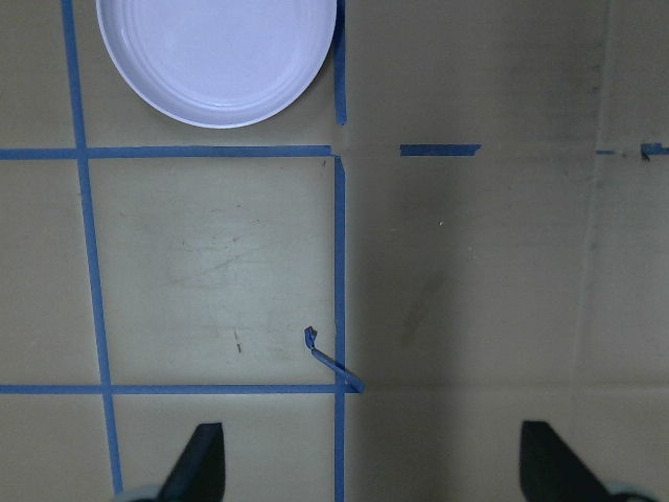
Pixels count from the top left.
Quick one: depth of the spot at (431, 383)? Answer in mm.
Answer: 497 mm
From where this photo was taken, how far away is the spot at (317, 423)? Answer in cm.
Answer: 50.7 cm
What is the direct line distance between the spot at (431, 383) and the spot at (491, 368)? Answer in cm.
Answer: 6.3 cm
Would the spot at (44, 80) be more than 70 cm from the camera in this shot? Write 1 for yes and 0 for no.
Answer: 0
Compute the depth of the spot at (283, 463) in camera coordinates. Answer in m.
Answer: 0.518 m
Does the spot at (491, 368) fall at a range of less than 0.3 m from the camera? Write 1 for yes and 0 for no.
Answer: 0
